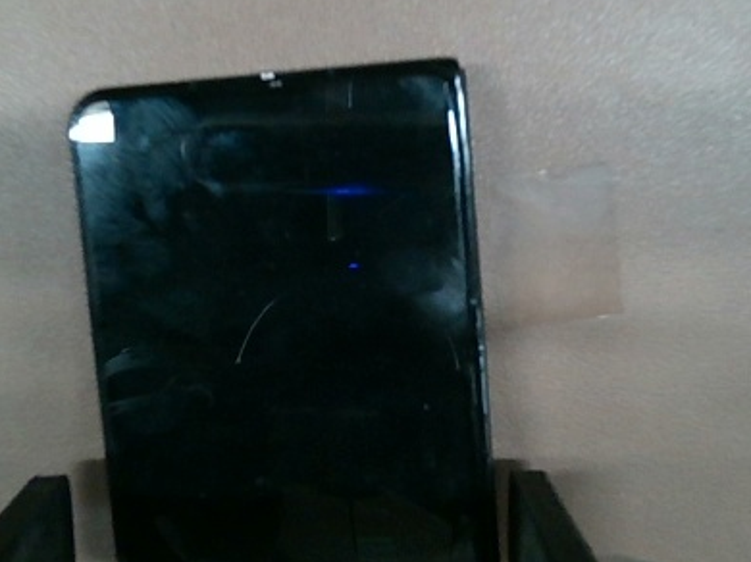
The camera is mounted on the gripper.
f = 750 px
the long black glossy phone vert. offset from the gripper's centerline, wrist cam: Up by 45mm.
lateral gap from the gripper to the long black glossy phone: Left by 1mm.
